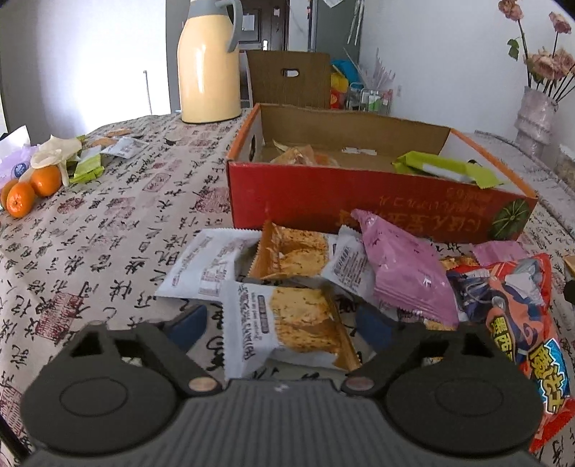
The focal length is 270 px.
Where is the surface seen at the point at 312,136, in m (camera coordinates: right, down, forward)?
(0.045, -0.158, 0.388)

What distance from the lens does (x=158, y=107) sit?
229.8cm

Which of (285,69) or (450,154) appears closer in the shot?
(450,154)

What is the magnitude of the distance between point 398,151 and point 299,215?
0.922ft

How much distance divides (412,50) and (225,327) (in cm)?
198.8

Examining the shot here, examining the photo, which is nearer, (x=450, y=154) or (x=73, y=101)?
(x=450, y=154)

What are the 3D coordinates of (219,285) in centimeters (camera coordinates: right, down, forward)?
(-4.1, 2.9, 16.9)

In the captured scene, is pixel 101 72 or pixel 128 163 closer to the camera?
pixel 128 163

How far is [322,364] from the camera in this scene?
0.130 m

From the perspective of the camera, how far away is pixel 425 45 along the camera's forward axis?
1142 millimetres

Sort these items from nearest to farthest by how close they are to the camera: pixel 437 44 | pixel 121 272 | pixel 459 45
pixel 121 272 → pixel 459 45 → pixel 437 44

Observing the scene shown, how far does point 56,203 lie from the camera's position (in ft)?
0.885

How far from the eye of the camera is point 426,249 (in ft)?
0.571

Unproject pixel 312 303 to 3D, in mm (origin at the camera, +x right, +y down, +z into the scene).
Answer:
(17, 36, 148)

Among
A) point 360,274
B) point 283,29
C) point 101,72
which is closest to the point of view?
point 360,274

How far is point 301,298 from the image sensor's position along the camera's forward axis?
0.149 meters

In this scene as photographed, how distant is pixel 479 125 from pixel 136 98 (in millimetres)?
2889

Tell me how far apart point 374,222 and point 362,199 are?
32 millimetres

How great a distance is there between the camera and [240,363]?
12.1 cm

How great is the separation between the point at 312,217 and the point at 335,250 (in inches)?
1.46

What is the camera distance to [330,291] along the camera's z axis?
16.9 centimetres

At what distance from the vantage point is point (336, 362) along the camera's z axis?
0.430 ft

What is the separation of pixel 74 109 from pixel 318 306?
3.502 meters
